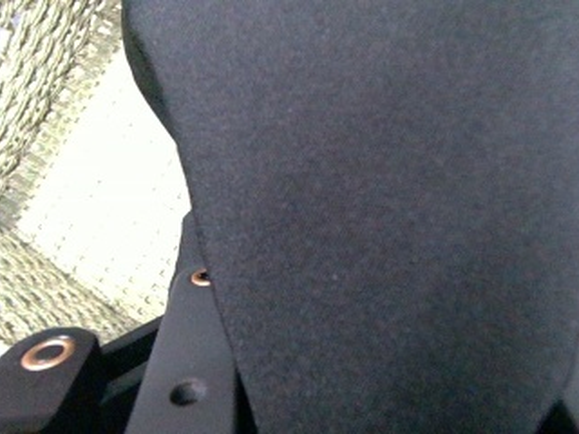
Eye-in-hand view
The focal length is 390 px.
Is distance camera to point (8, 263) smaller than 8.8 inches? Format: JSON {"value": false}
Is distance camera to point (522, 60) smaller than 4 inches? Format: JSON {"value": true}
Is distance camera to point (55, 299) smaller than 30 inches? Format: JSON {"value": true}
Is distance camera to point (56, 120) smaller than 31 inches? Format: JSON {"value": true}
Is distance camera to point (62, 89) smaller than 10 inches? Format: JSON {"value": false}
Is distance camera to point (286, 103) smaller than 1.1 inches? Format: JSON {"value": false}
